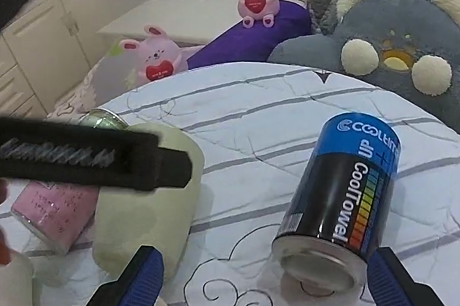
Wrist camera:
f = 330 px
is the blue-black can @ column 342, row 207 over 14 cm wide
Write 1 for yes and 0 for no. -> 0
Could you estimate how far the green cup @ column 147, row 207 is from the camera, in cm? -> 21
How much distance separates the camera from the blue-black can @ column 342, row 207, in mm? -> 180
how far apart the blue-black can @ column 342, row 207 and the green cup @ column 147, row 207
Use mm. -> 126
